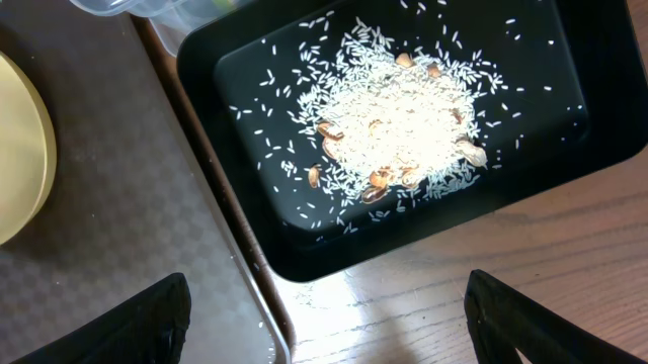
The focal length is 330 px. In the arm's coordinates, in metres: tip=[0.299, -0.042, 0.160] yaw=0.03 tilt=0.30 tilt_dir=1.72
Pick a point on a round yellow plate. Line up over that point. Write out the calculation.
Round yellow plate: pixel (27, 146)
Going straight down, the gripper lands at: (329, 195)
Error right in the image ≈ -0.248 m
Error up in the image ≈ 0.038 m
Image right, in the arm's axes = (cos(yaw), sin(yaw)) = (cos(0.03), sin(0.03)) = (1.000, 0.030)
Image up, in the arm's axes = (-sin(yaw), cos(yaw)) = (-0.030, 1.000)
Move = error right · image right + error up · image up = -0.248 · (1.000, 0.030) + 0.038 · (-0.030, 1.000) = (-0.249, 0.031) m
Goal = tip + move = (0.299, -0.042) + (-0.249, 0.031) = (0.050, -0.011) m
Distance to move = √((-0.249)² + 0.031²) = 0.251 m
Already lined up (within 0.02 m)? 0.251 ≥ 0.02, so no
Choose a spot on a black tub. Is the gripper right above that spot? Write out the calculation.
Black tub: pixel (579, 140)
Going straight down, the gripper lands at: (329, 195)
Error right in the image ≈ 0.189 m
Error up in the image ≈ 0.046 m
Image right, in the arm's axes = (cos(yaw), sin(yaw)) = (cos(0.03), sin(0.03)) = (1.000, 0.030)
Image up, in the arm's axes = (-sin(yaw), cos(yaw)) = (-0.030, 1.000)
Move = error right · image right + error up · image up = 0.189 · (1.000, 0.030) + 0.046 · (-0.030, 1.000) = (0.188, 0.052) m
Goal = tip + move = (0.299, -0.042) + (0.188, 0.052) = (0.487, 0.010) m
Distance to move = √(0.188² + 0.052²) = 0.195 m
Lined up (within 0.02 m)? 0.195 ≥ 0.02, so no
